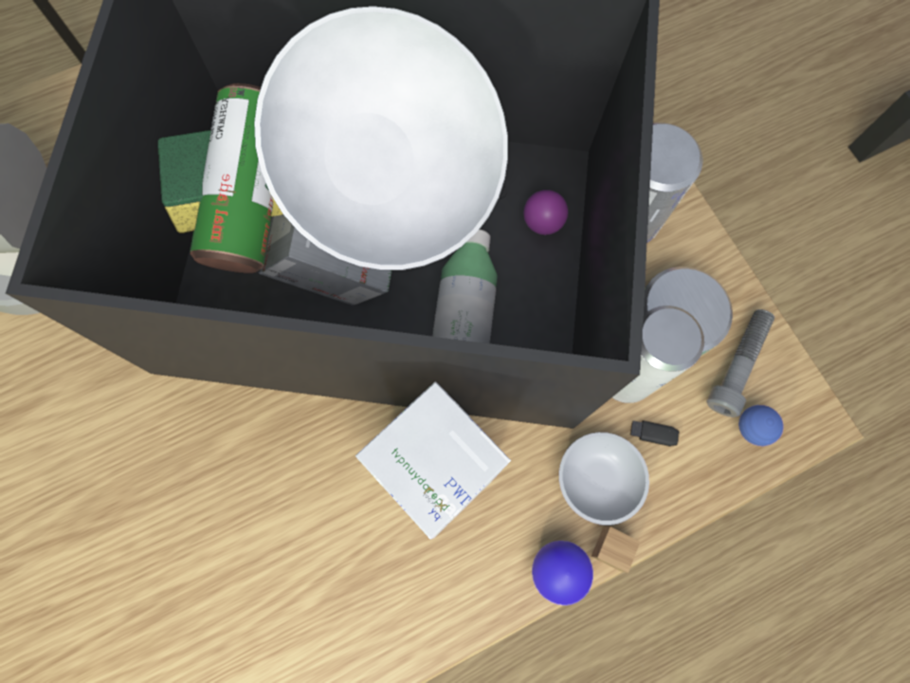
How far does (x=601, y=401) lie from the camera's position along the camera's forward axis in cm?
50.0

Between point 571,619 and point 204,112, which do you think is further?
point 571,619

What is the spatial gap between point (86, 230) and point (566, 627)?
118.5 cm

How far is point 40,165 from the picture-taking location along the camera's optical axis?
22.94 inches

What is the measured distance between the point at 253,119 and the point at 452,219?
0.541 ft

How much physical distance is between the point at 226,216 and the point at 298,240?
7.8 centimetres

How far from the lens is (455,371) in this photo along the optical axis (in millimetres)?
467

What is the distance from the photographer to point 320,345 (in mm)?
447

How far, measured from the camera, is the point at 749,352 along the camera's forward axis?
625 mm

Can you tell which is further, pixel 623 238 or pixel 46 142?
pixel 46 142

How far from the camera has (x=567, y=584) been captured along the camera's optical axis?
0.541 meters

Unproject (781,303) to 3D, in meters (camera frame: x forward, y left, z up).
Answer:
(1.546, -0.751, 0.088)

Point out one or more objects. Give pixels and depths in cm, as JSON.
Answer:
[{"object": "cube", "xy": [615, 549], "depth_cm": 57.0}, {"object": "plug", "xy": [655, 433], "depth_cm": 61.7}]

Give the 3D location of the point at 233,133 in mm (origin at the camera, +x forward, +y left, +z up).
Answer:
(494, 163, 153)

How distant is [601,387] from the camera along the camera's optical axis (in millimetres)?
458

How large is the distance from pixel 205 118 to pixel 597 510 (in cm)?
53.0

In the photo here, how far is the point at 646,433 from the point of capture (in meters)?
0.617
